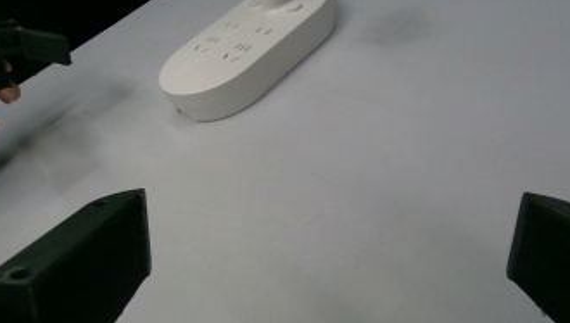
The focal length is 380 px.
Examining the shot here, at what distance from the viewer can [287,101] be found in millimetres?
294

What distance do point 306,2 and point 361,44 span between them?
63 millimetres

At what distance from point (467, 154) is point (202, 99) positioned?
0.19m

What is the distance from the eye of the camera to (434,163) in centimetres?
20.9

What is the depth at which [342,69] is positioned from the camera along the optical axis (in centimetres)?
29.8

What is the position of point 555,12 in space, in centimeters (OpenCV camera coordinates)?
(18.7, -10.3, 25.8)

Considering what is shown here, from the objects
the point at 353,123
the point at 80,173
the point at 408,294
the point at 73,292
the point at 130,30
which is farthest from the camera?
the point at 130,30

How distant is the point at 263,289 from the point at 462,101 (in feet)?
0.54

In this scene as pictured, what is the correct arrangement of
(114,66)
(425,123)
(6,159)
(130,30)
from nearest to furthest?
(425,123) → (6,159) → (114,66) → (130,30)

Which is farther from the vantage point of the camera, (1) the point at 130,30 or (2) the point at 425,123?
(1) the point at 130,30

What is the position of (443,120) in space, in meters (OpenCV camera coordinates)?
(0.096, -0.025, 0.228)

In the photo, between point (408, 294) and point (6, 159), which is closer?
point (408, 294)

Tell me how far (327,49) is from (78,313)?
29.5 centimetres

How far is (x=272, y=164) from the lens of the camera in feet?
0.82

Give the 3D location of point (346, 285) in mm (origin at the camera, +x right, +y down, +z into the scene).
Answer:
(30, 60, 178)

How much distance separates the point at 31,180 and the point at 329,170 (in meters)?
0.28

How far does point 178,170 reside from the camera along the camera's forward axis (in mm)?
281

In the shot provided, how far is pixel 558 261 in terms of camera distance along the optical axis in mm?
76

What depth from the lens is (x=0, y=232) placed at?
11.91 inches

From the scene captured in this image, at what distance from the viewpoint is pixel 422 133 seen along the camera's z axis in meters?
0.23

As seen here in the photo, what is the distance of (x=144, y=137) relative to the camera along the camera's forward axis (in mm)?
326

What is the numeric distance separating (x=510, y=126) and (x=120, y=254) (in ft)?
0.69

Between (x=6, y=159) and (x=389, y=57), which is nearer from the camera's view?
(x=389, y=57)
